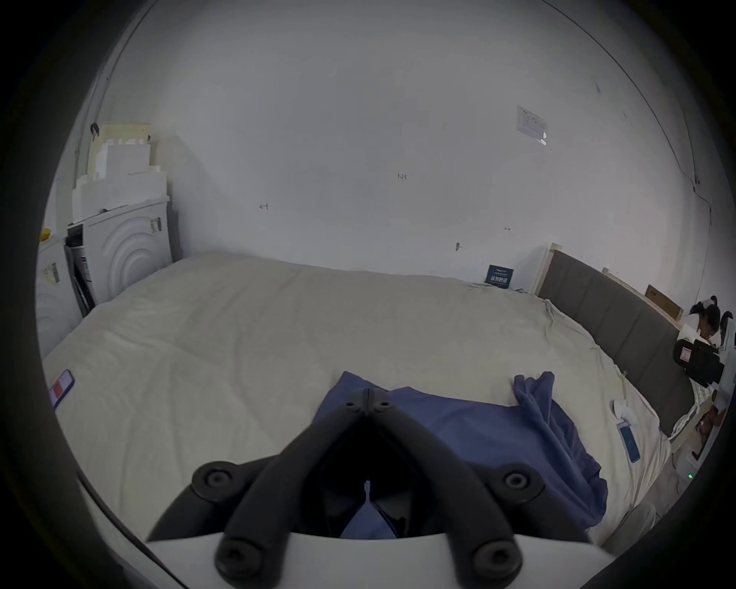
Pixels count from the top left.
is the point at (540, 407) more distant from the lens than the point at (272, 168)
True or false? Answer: false
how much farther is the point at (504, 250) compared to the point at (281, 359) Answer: My estimate is 59.4 cm.
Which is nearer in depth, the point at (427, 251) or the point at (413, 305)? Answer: Going with the point at (413, 305).
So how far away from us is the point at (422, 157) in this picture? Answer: Estimated at 84.7 cm.
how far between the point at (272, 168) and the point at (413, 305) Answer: Around 89.9 cm.
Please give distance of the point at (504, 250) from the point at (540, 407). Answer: Estimated: 92.0 cm.
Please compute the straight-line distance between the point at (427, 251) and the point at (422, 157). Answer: Roughly 45.9 cm.
